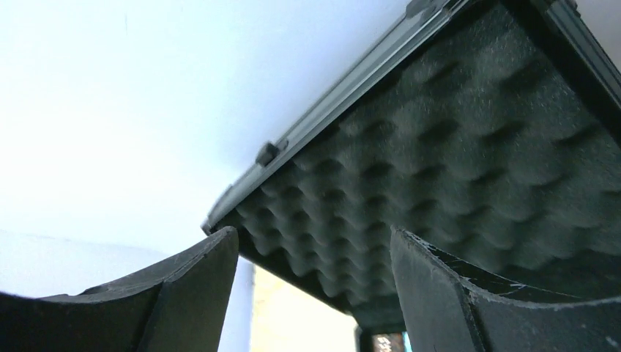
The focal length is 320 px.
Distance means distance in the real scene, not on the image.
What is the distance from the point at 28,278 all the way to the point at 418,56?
2.466 feet

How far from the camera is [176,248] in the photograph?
70.1 centimetres

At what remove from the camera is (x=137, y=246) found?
690 millimetres

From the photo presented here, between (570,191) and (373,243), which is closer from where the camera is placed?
(570,191)

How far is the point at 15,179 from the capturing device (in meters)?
0.374

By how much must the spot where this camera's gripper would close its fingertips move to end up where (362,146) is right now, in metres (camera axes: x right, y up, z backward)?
(0.031, 0.048, -0.054)

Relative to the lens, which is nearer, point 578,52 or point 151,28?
point 578,52

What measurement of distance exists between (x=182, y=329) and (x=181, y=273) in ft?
0.051

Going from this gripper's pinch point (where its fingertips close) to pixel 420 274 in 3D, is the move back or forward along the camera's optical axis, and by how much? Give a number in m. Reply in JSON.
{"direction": "back", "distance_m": 0.045}

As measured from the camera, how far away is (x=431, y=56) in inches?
5.76

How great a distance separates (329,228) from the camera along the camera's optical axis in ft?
0.931

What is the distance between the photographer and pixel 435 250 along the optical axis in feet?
0.362

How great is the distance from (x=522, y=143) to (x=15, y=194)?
566mm

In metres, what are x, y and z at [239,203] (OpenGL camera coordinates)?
(-0.068, -0.020, -0.282)

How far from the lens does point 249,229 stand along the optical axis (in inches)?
12.60

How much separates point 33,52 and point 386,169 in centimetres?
24.5

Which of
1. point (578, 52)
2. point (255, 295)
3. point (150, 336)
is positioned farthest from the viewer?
point (255, 295)

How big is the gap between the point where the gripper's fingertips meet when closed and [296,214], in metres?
0.137

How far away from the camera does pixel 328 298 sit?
37.4 cm

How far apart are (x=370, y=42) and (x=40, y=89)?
246 mm

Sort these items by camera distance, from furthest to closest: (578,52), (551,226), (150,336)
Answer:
(551,226) → (578,52) → (150,336)

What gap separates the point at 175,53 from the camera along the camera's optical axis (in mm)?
216

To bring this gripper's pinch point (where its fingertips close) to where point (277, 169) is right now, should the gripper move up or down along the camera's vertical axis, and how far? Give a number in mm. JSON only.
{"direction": "up", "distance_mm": 34}

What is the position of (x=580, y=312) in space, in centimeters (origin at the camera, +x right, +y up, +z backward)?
(3.6, -1.8, -4.3)

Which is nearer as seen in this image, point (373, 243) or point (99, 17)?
point (99, 17)

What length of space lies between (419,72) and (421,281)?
9.8cm

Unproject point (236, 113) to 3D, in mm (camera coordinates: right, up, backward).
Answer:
(-70, 59, -277)
